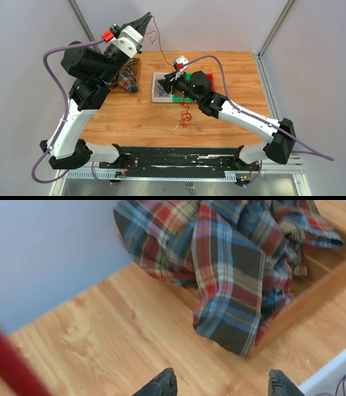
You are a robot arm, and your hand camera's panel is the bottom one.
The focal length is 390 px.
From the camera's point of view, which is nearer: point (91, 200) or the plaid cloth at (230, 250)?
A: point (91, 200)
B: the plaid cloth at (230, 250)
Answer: B: the plaid cloth at (230, 250)
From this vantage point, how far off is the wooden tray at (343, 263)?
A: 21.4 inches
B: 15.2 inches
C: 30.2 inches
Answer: A: 21.4 inches
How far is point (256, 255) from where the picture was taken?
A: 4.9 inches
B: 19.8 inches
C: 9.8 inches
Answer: B: 19.8 inches
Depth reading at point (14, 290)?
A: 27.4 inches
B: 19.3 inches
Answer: A: 27.4 inches
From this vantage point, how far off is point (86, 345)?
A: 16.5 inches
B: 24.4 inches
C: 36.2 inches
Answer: B: 24.4 inches
